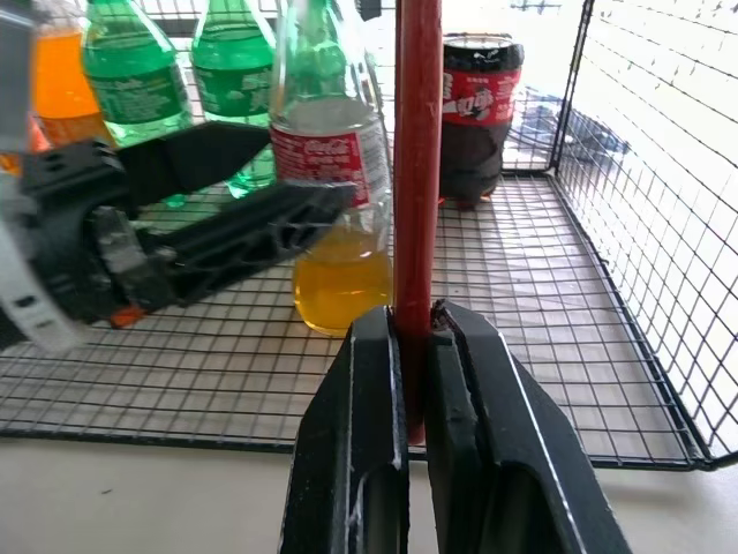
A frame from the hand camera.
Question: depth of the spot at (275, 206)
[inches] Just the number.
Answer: 6

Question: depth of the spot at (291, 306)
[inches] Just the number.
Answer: 11

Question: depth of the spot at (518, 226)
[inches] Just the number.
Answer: 13

